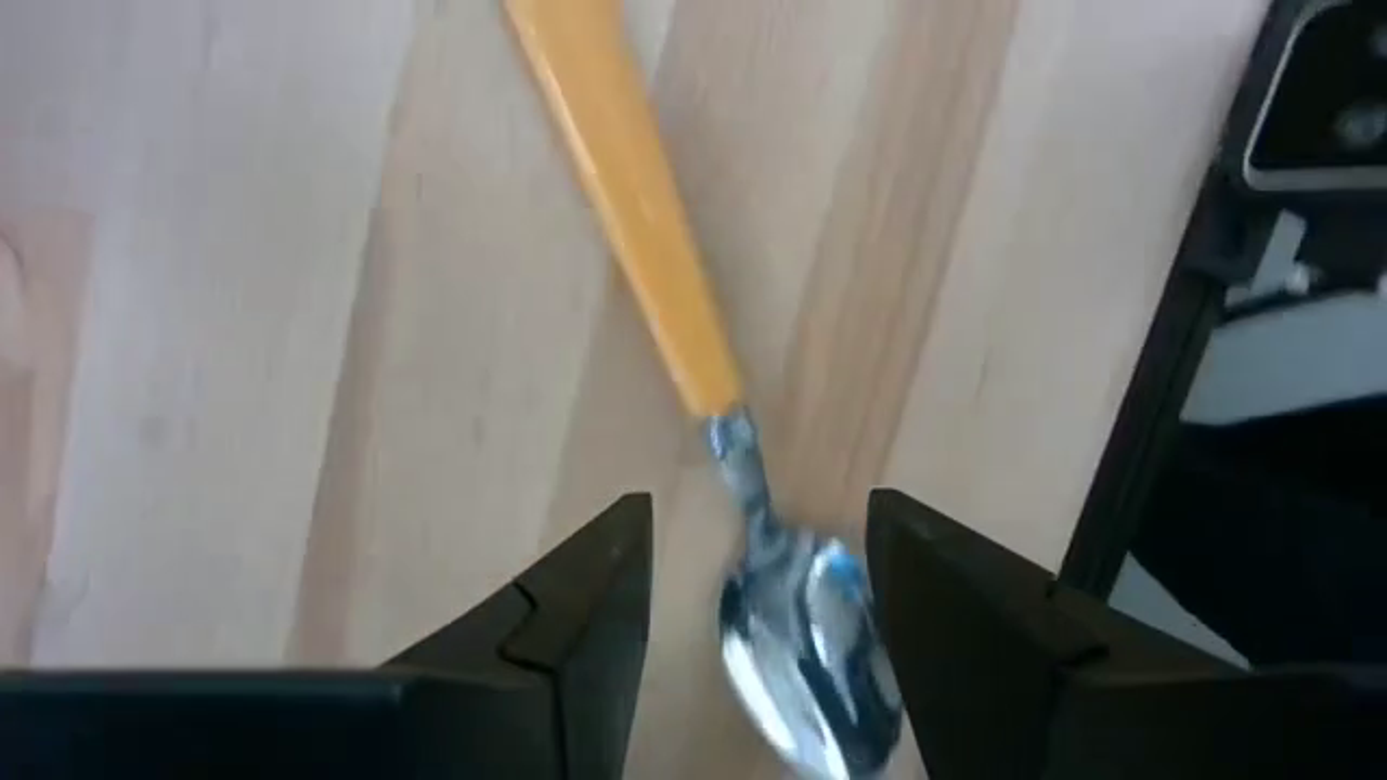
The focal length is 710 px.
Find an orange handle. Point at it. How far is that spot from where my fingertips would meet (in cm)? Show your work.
Where the fingertips would meet: pixel (764, 519), depth: about 11.0 cm
Orange handle: pixel (610, 161), depth: about 13.5 cm
Forward = object depth - fingertip depth = 13.5 - 11.0 = 2.5 cm
Right of the fingertips: about -2.7 cm
Down from the fingertips: about -6.5 cm
Straight-line distance = sqrt(forward^2 + right^2 + down^2) = sqrt(2.5^2 + (-2.7)^2 + (-6.5)^2) = 7.5 cm
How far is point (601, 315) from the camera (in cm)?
14.8
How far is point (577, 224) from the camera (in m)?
0.143
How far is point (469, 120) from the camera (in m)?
0.134
